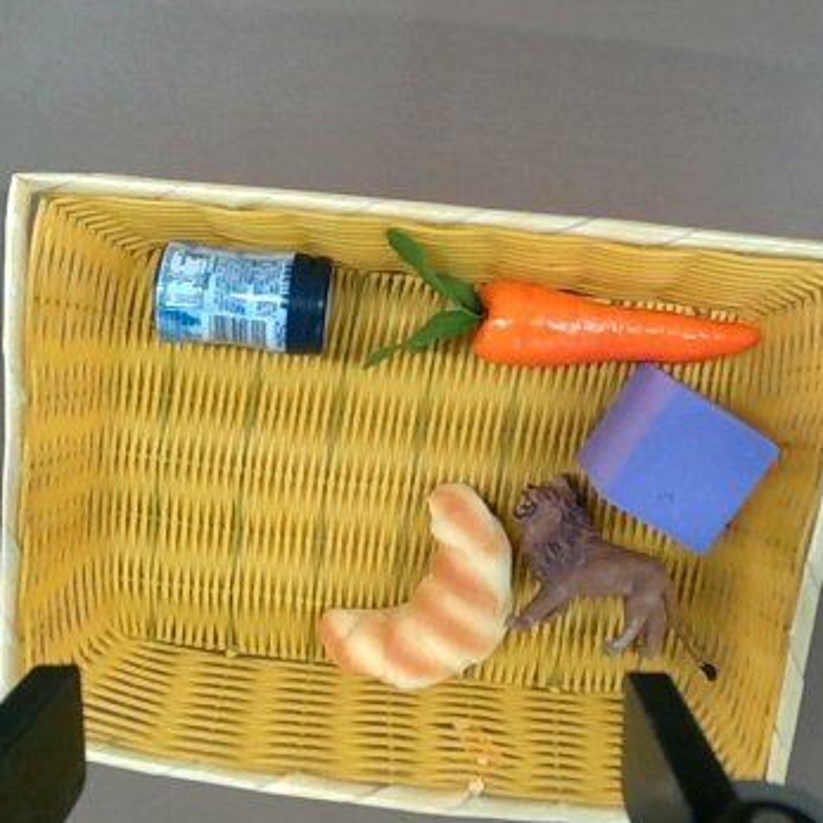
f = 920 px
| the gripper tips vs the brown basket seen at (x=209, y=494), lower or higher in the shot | lower |
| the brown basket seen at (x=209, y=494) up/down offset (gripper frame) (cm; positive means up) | -4.9 |
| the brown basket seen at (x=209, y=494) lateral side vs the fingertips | left |
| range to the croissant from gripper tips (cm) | 31.4 |
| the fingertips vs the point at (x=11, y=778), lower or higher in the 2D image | higher |
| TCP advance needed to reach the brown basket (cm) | 31.7 |
